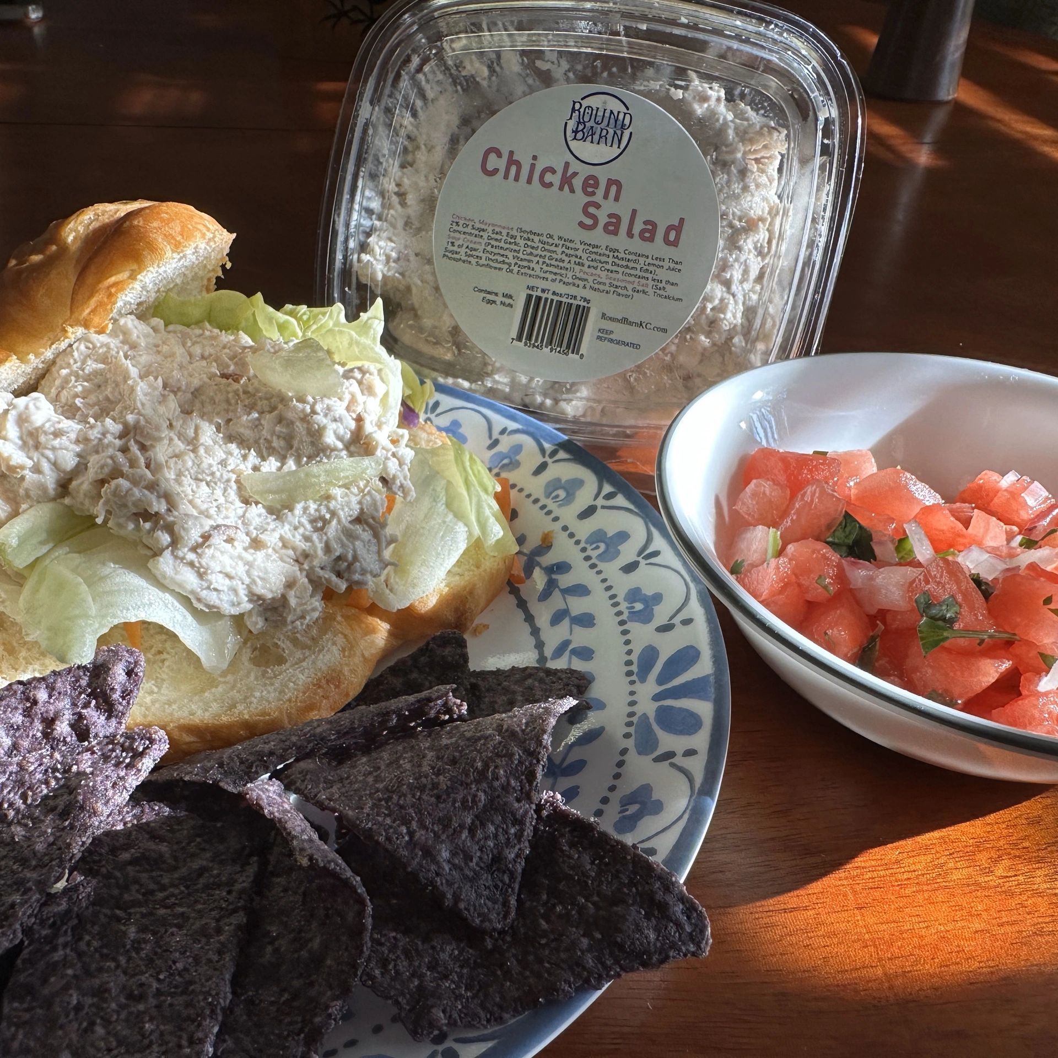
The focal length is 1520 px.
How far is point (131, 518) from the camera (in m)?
0.304
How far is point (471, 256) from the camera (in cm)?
37.9
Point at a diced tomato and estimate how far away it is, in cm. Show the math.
Position in the image: (953, 669)
Edges: (903, 669), (1013, 668)
Apparent size = √((1013 - 903)² + (669 - 668)²) = 110 px
True size ≈ 2.1 cm
Depth = focal length × true size / apparent size = 1520 × 2.1 / 110 = 29.0 cm
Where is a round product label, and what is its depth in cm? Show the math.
Position in the image: (576, 233)
Edges: (506, 364), (648, 100)
Apparent size = √((648 - 506)² + (364 - 100)²) = 300 px
True size ≈ 7.3 cm
Depth = focal length × true size / apparent size = 1520 × 7.3 / 300 = 37.0 cm
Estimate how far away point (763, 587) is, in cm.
30.3
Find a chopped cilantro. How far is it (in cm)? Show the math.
Position in the image: (946, 624)
Edges: (918, 611), (1016, 638)
Apparent size = √((1016 - 918)² + (638 - 611)²) = 102 px
True size ≈ 1.9 cm
Depth = focal length × true size / apparent size = 1520 × 1.9 / 102 = 28.3 cm
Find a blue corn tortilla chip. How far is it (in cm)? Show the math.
Position in the image: (545, 935)
Edges: (367, 983), (681, 888)
Apparent size = √((681 - 367)² + (983 - 888)²) = 328 px
True size ≈ 5.4 cm
Depth = focal length × true size / apparent size = 1520 × 5.4 / 328 = 25.0 cm
